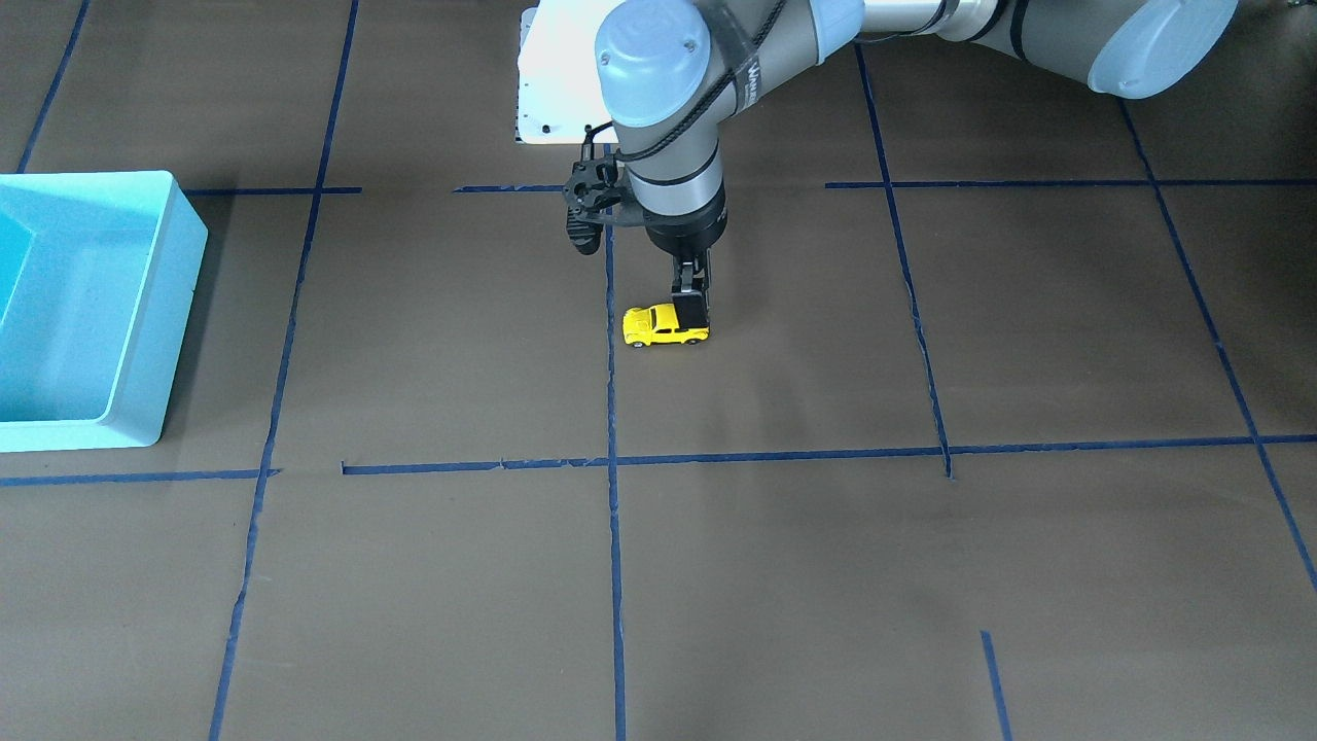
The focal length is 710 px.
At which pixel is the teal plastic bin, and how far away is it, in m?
(100, 272), 0.901 m
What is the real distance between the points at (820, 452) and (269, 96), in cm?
92.6
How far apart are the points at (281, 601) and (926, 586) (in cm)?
70.0
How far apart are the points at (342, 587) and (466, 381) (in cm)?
26.5
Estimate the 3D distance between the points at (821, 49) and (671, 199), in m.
0.15
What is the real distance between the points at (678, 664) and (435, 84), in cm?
87.6
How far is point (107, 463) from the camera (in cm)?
81.0
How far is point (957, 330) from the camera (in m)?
0.93
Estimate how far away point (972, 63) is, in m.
1.13
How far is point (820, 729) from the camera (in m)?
0.73
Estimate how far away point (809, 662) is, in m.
0.75
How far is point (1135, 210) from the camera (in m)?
1.02
